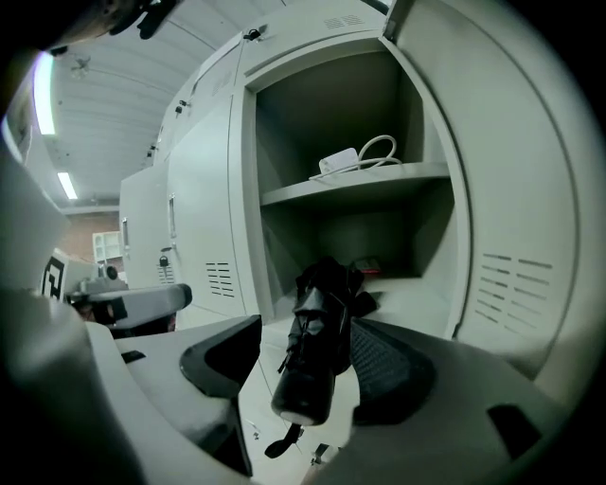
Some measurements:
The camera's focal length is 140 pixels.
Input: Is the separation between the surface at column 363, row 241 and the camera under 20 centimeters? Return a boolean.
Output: false
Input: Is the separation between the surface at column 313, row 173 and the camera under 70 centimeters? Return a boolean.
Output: true
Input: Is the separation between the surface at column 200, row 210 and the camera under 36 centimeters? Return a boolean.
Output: true
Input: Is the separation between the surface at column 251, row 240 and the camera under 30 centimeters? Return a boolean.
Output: true
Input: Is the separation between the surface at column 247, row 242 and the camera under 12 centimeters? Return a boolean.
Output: false
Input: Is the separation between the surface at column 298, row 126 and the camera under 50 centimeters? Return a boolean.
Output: true
